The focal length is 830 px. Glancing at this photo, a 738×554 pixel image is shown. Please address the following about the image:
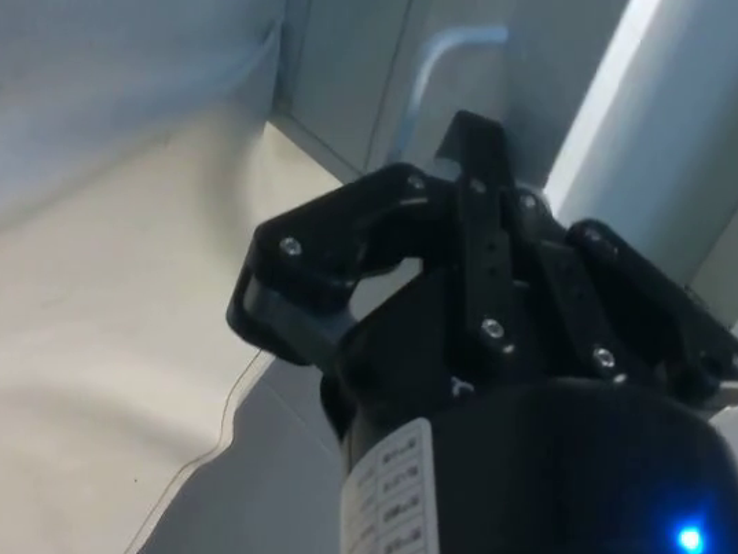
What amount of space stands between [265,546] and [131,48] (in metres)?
1.165

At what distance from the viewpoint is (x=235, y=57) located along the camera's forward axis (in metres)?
0.518

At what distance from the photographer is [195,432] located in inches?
29.82

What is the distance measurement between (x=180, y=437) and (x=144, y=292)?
201 mm

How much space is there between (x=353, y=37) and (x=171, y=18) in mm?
104

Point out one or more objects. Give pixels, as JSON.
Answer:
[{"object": "pale curved handle", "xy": [432, 54]}]

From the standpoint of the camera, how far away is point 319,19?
50.8 centimetres

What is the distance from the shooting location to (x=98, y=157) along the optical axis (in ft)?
1.609

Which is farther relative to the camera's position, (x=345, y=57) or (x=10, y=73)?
(x=345, y=57)

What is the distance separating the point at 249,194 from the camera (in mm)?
605

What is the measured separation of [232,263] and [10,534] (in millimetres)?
282

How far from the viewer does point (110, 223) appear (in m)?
0.535

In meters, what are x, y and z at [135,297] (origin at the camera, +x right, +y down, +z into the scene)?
(-0.167, 0.015, 0.597)

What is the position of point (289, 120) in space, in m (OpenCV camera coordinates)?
(-0.054, -0.105, 0.561)

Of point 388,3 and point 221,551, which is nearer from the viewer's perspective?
point 388,3

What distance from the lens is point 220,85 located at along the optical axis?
51.7cm

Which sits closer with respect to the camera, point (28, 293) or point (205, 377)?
point (28, 293)

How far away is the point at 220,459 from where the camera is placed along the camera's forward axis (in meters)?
1.530
